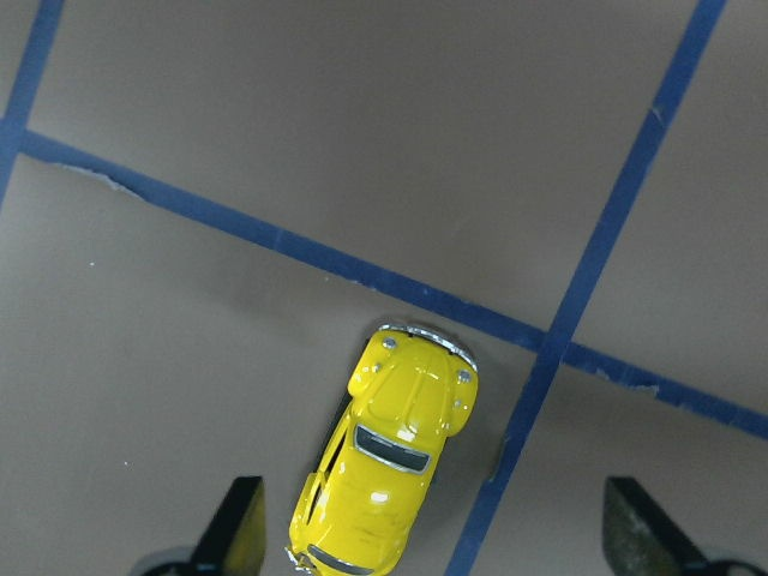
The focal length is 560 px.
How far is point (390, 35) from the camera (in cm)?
20.0
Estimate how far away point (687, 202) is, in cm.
20.8
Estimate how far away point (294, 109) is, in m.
0.205
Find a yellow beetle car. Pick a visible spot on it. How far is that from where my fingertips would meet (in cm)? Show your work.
Where the fingertips would meet: pixel (430, 489), depth: about 16.0 cm
Yellow beetle car: pixel (412, 387), depth: about 19.5 cm
Ahead = object depth - fingertip depth = 19.5 - 16.0 = 3.5 cm
Right of the fingertips: about -0.4 cm
Down from the fingertips: about -2.3 cm
Straight-line distance = sqrt(ahead^2 + right^2 + down^2) = sqrt(3.5^2 + (-0.4)^2 + (-2.3)^2) = 4.2 cm
